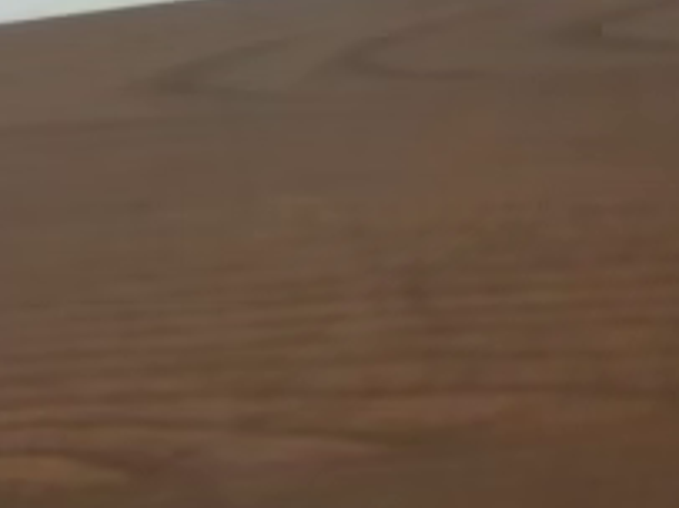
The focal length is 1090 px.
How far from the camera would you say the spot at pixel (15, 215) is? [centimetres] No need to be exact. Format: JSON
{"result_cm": 44}
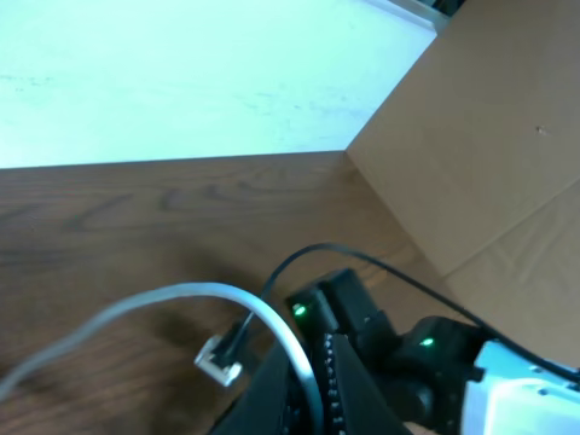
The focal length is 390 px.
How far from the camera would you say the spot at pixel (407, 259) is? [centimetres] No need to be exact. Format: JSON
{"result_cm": 88}
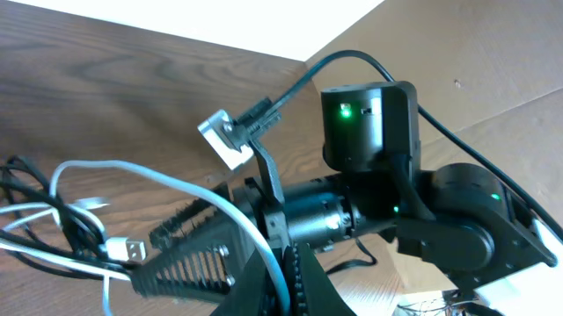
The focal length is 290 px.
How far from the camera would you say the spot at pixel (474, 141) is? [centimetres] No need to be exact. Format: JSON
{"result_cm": 71}
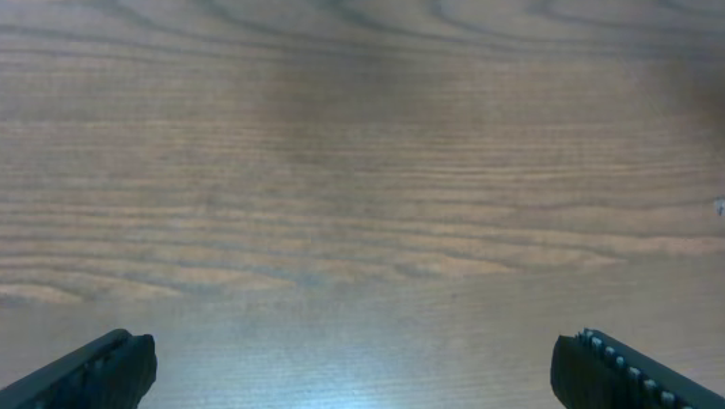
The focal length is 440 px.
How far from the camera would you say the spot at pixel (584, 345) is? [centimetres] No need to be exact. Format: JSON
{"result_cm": 9}
